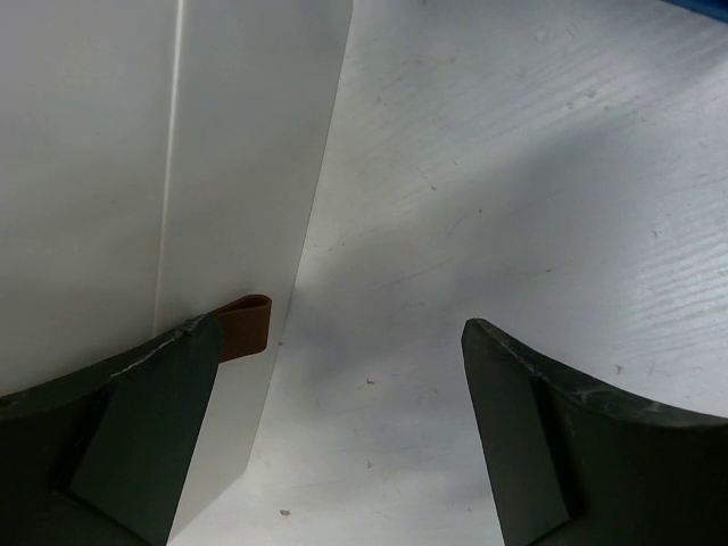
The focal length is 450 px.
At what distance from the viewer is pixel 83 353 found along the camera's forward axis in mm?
112

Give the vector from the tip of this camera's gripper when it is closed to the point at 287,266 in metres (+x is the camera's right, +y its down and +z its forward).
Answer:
(-0.023, -0.021, 0.039)

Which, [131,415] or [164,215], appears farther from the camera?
[164,215]

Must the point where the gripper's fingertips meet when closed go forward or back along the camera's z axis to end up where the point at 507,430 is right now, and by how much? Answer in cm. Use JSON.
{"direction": "back", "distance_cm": 4.3}

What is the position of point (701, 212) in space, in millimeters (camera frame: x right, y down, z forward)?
(99, -19, 126)

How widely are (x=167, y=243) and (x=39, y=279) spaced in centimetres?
3.4

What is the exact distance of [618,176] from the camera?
13.4 centimetres

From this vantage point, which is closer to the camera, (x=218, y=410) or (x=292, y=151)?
(x=292, y=151)

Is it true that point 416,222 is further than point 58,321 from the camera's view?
Yes

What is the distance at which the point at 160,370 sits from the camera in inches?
4.24

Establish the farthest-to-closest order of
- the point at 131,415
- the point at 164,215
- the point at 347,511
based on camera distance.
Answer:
the point at 347,511 > the point at 164,215 > the point at 131,415

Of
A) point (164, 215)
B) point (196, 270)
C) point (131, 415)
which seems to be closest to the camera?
point (131, 415)

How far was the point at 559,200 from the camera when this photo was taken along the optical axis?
0.143 meters

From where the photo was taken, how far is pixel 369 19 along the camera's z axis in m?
0.157

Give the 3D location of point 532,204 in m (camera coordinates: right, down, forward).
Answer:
(0.059, -0.024, 0.147)

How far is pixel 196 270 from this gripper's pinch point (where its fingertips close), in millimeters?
49

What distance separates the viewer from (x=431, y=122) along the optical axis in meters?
0.156

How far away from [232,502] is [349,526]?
82 millimetres

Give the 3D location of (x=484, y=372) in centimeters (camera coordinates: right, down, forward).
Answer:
(3.7, 2.7, 12.7)

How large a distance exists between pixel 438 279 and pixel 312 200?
0.201ft

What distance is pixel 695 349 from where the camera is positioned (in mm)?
135

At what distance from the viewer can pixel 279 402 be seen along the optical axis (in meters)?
0.224

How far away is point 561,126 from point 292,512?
225mm

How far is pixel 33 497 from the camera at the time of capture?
67 millimetres

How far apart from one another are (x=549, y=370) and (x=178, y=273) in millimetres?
103

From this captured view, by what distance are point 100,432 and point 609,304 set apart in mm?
145

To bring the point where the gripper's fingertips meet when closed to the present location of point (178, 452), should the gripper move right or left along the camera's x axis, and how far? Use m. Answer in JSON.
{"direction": "left", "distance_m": 0.042}
